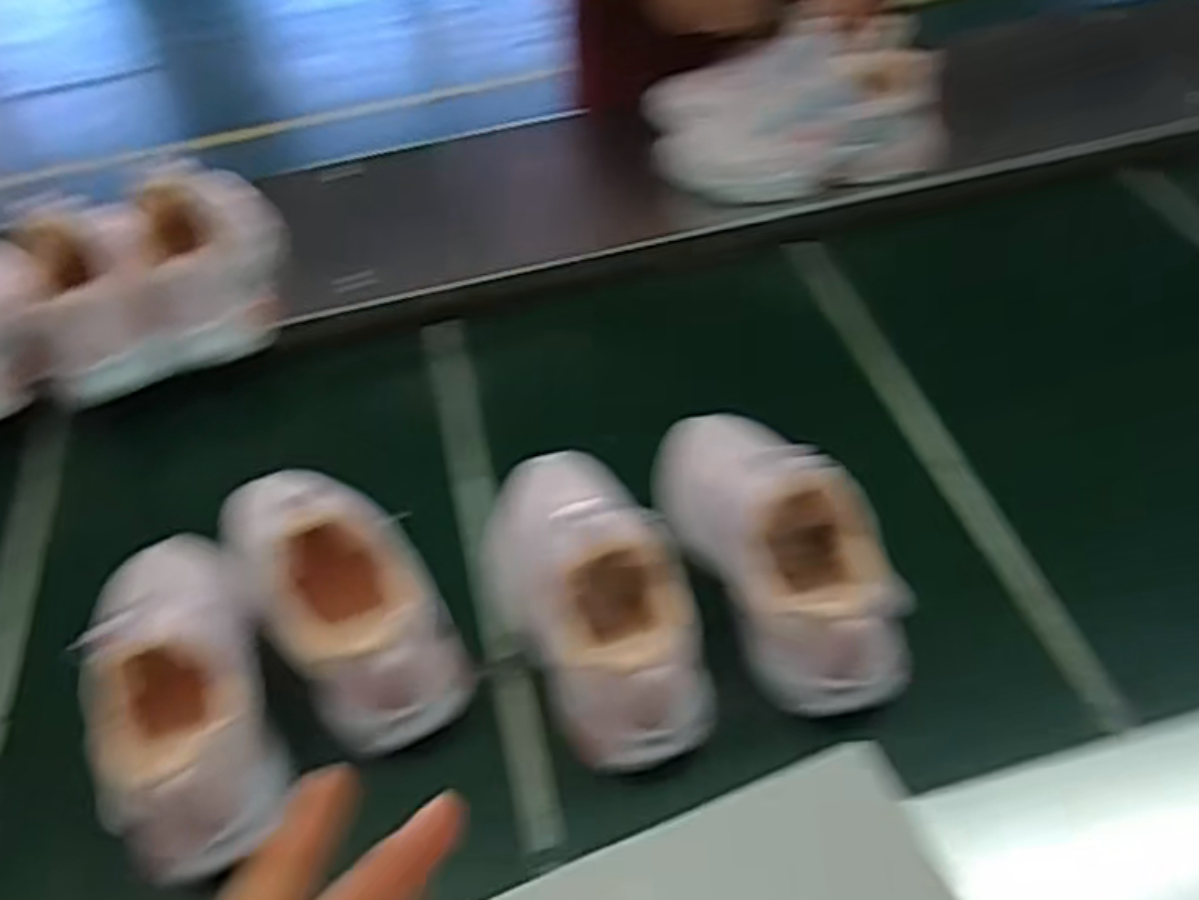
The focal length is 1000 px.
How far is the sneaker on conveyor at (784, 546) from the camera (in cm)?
57.9
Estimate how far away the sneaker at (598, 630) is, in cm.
57.2
